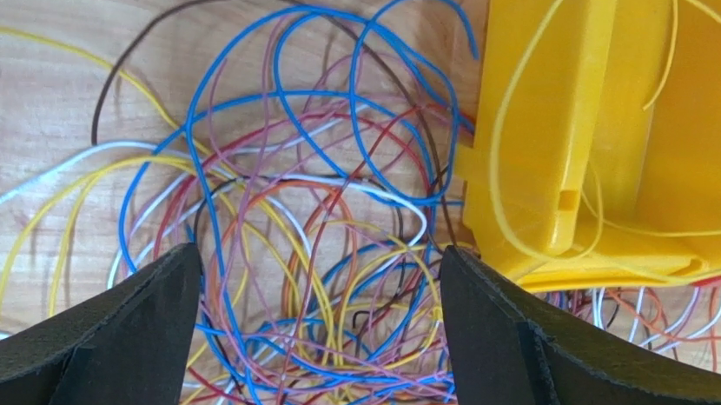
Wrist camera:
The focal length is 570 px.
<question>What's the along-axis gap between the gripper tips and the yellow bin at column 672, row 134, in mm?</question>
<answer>111mm</answer>
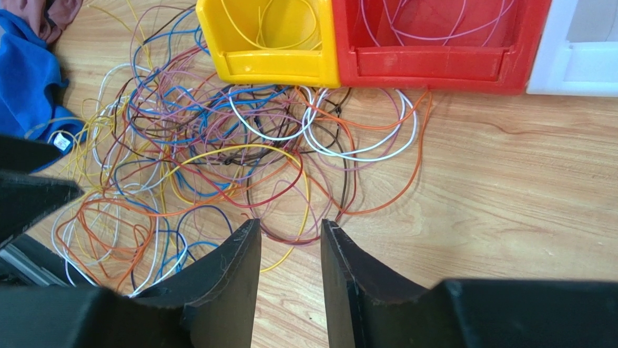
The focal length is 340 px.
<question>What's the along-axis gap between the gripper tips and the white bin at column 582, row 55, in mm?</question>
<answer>88mm</answer>
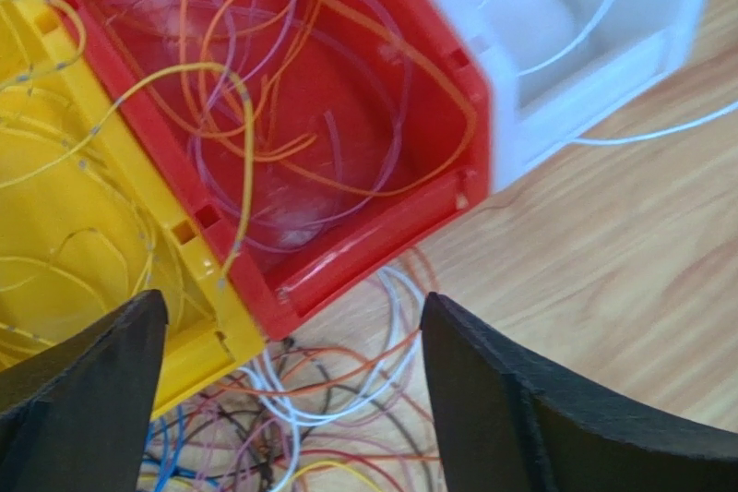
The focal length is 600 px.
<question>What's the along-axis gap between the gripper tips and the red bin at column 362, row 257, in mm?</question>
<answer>76mm</answer>
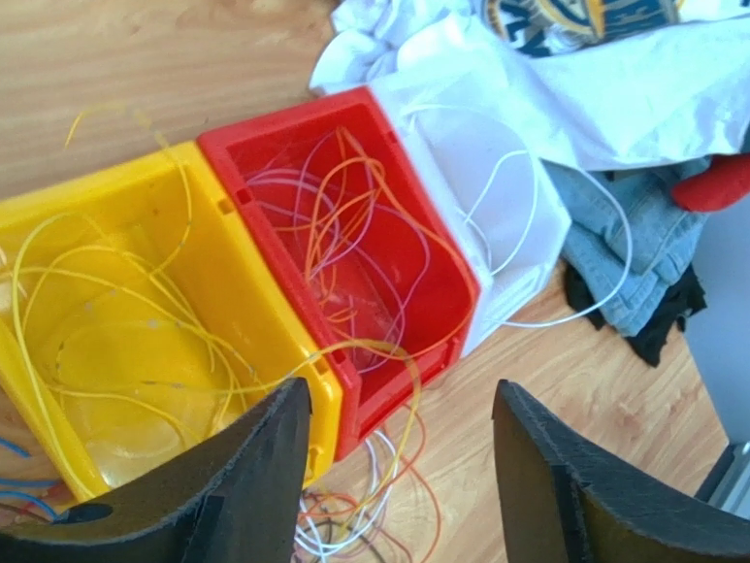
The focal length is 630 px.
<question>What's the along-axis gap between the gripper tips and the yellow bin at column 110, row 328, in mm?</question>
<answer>120mm</answer>
